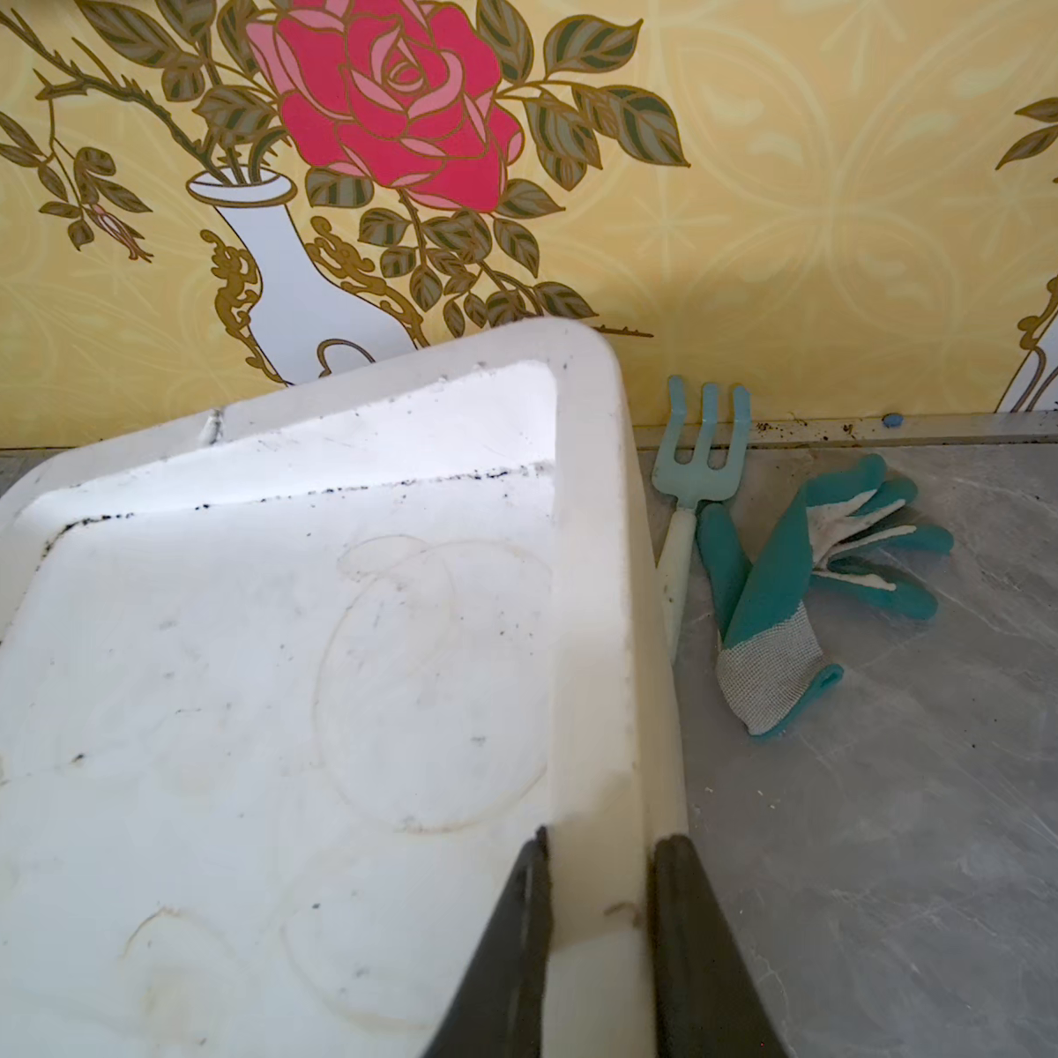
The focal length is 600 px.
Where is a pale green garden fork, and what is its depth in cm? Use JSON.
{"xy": [696, 482], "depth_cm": 42.5}
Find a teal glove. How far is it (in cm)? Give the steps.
Pixel: (843, 516)
Opposite edges: (722, 632), (914, 489)
Size in pixels = √((914 − 722)² + (632 − 489)²) = 239 px
Actual size ≈ 15.3 cm
Depth = focal length × actual size / size in pixels = 600 × 15.3 / 239 = 38.4 cm
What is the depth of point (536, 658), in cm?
13.5
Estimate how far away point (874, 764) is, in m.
0.331
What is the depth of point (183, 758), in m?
0.154
